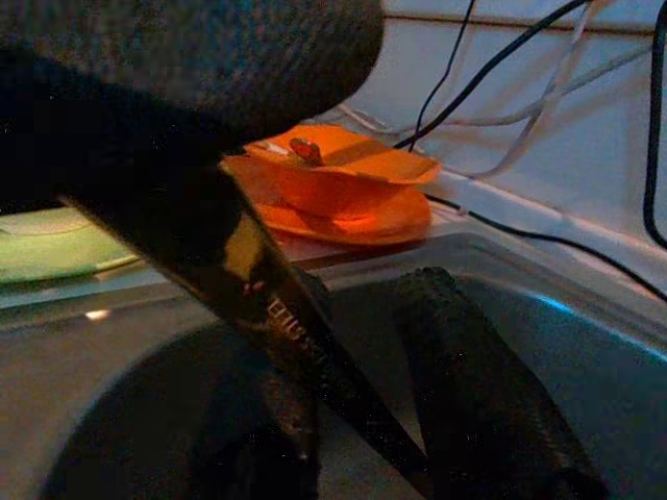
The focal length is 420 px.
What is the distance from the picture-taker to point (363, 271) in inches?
12.41

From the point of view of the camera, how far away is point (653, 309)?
32.3 centimetres

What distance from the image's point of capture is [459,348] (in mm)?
67

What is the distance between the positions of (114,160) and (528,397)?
6.3 cm

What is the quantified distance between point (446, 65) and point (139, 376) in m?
0.427

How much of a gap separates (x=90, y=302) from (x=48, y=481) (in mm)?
97

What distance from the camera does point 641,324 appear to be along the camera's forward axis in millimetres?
301

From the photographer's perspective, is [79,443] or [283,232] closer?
[79,443]

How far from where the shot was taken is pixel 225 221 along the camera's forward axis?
2.25 inches

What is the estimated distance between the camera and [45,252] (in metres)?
0.247

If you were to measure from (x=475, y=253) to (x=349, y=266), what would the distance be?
0.419 ft

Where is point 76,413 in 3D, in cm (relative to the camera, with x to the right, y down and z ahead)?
(-9.8, 6.4, 16.2)

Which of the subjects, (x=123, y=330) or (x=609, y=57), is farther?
(x=609, y=57)

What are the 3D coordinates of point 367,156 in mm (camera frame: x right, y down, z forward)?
(39, -98, 450)

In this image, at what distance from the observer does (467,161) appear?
47.0cm

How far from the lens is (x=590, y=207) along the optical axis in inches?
15.08

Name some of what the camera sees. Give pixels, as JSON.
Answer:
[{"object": "blade-like utensil", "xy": [261, 291]}]

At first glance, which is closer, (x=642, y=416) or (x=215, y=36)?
(x=215, y=36)
